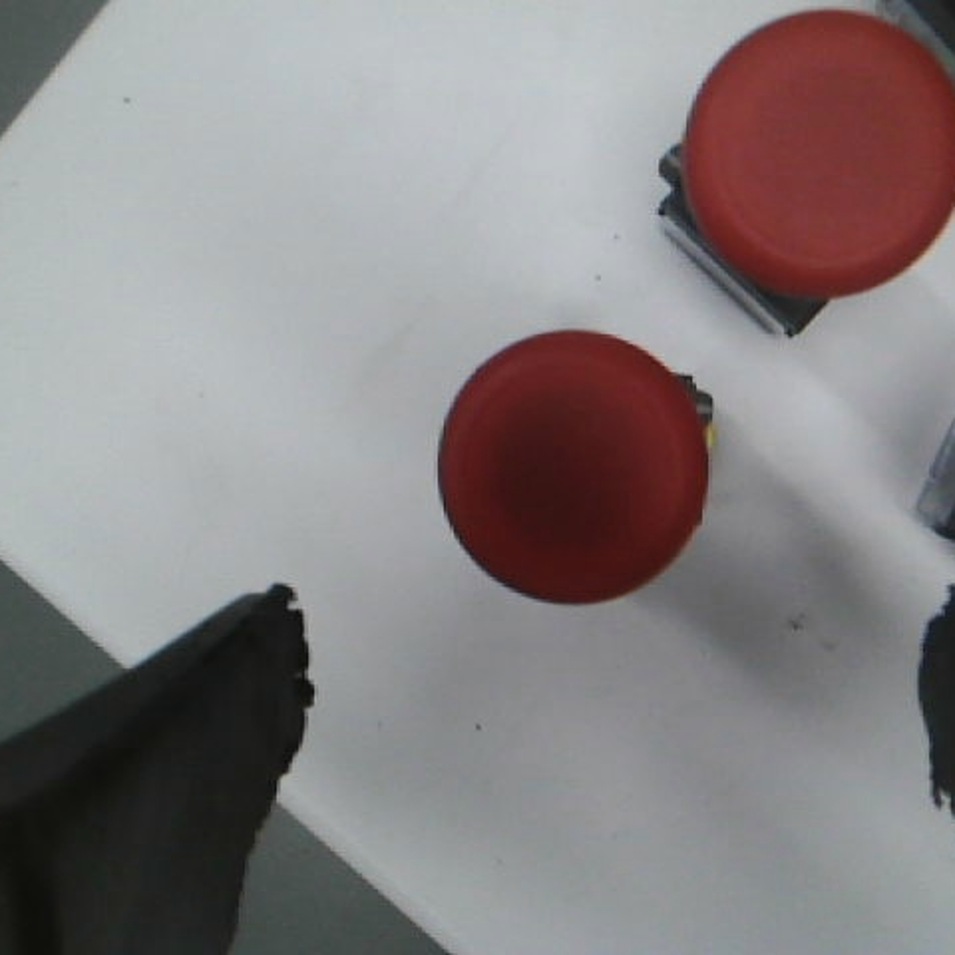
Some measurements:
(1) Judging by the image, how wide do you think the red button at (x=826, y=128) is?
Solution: Something like 3.8 centimeters.
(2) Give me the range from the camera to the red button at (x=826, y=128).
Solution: 13.3 centimeters, roughly.
